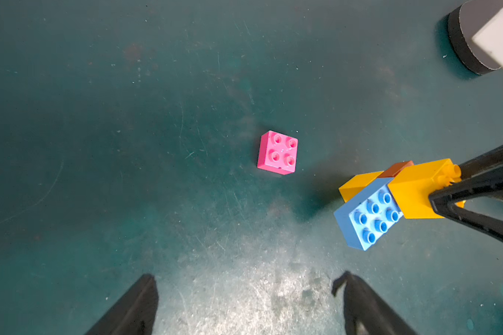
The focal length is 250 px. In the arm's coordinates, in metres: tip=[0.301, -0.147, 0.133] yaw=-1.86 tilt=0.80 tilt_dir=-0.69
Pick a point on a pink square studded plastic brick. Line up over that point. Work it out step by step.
Pink square studded plastic brick: at (276, 157)
Going straight down, the gripper lands at: (195, 254)
Error right in the picture ≈ 0.067 m
Error up in the picture ≈ 0.077 m
Picture right, in the arm's axes = (cos(yaw), sin(yaw)) = (cos(-1.86), sin(-1.86)) = (-0.285, -0.958)
Picture up, in the arm's axes = (-sin(yaw), cos(yaw)) = (0.958, -0.285)
Move = error right × picture right + error up × picture up = 0.067 × (-0.285, -0.958) + 0.077 × (0.958, -0.285) = (0.055, -0.086) m
New position = tip + move = (0.301, -0.147) + (0.055, -0.086) = (0.356, -0.233) m
Distance to move = √(0.055² + (-0.086)²) = 0.102 m
Lined up already (within 0.02 m)? 0.102 ≥ 0.02, so no
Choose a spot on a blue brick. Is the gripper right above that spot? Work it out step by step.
Blue brick: at (365, 216)
Going straight down, the gripper lands at: (195, 254)
Error right in the picture ≈ 0.124 m
Error up in the picture ≈ 0.028 m
Picture right, in the arm's axes = (cos(yaw), sin(yaw)) = (cos(-1.86), sin(-1.86)) = (-0.285, -0.958)
Picture up, in the arm's axes = (-sin(yaw), cos(yaw)) = (0.958, -0.285)
Move = error right × picture right + error up × picture up = 0.124 × (-0.285, -0.958) + 0.028 × (0.958, -0.285) = (-0.009, -0.127) m
New position = tip + move = (0.301, -0.147) + (-0.009, -0.127) = (0.292, -0.274) m
Distance to move = √((-0.009)² + (-0.127)²) = 0.127 m
Lined up (within 0.02 m)? 0.127 ≥ 0.02, so no
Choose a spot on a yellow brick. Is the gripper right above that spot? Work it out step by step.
Yellow brick: at (419, 180)
Going straight down, the gripper lands at: (195, 254)
Error right in the picture ≈ 0.154 m
Error up in the picture ≈ 0.052 m
Picture right, in the arm's axes = (cos(yaw), sin(yaw)) = (cos(-1.86), sin(-1.86)) = (-0.285, -0.958)
Picture up, in the arm's axes = (-sin(yaw), cos(yaw)) = (0.958, -0.285)
Move = error right × picture right + error up × picture up = 0.154 × (-0.285, -0.958) + 0.052 × (0.958, -0.285) = (0.006, -0.162) m
New position = tip + move = (0.301, -0.147) + (0.006, -0.162) = (0.307, -0.309) m
Distance to move = √(0.006² + (-0.162)²) = 0.162 m
Lined up (within 0.02 m)? 0.162 ≥ 0.02, so no
